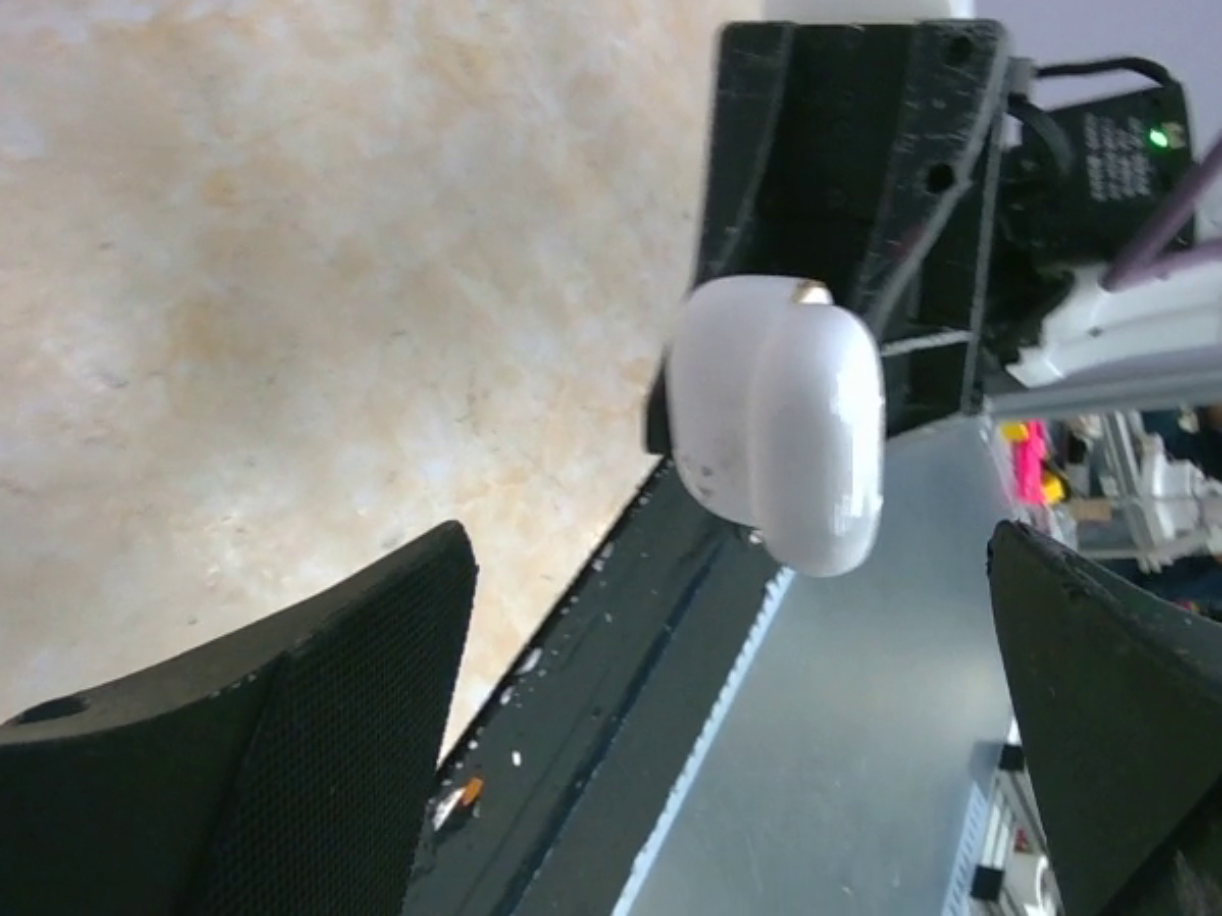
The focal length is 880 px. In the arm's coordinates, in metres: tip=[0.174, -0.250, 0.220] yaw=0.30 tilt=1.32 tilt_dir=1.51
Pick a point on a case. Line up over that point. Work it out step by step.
Case: at (782, 421)
Going straight down, the gripper lands at: (180, 597)
Gap right in the picture ≈ 0.005 m
Gap up in the picture ≈ 0.022 m
Picture right, in the arm's axes = (cos(yaw), sin(yaw)) = (cos(0.30), sin(0.30)) = (0.955, 0.296)
Picture up, in the arm's axes = (-sin(yaw), cos(yaw)) = (-0.296, 0.955)
Move = gap right × picture right + gap up × picture up = 0.005 × (0.955, 0.296) + 0.022 × (-0.296, 0.955) = (-0.002, 0.022) m
Goal = tip + move = (0.174, -0.250) + (-0.002, 0.022) = (0.172, -0.228) m
Length of the move = √((-0.002)² + 0.022²) = 0.022 m
Lined up before moving (within 0.02 m)? 0.022 ≥ 0.02, so no
